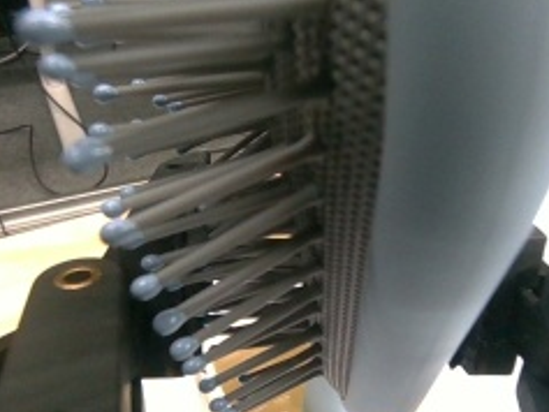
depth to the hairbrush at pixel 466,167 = 4.9 cm
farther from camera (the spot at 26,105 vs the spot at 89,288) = the spot at 26,105
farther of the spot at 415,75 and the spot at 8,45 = the spot at 8,45
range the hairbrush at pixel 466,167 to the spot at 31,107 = 164.0 cm
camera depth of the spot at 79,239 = 39.5 cm
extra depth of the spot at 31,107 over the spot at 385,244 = 143.2 cm
